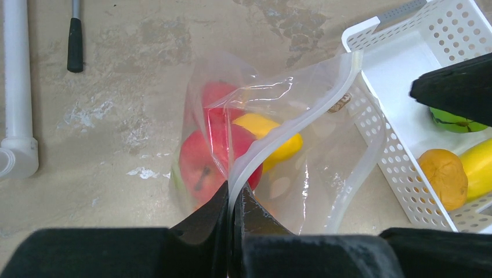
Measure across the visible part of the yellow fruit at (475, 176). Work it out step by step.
Physical span ≈ 7.5 cm
Edges: (475, 145), (475, 198)
Span in pixels = 198 - 145 = 53 px
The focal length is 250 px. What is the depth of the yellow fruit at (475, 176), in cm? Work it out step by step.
Depth = focal length × physical span / span in pixels = 250 × 7.5 / 53 = 35.4 cm
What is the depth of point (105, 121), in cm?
34.6
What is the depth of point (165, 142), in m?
0.349
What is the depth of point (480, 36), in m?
0.348
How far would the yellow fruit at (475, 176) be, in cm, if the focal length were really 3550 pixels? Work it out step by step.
Depth = focal length × physical span / span in pixels = 3550 × 7.5 / 53 = 502.4 cm
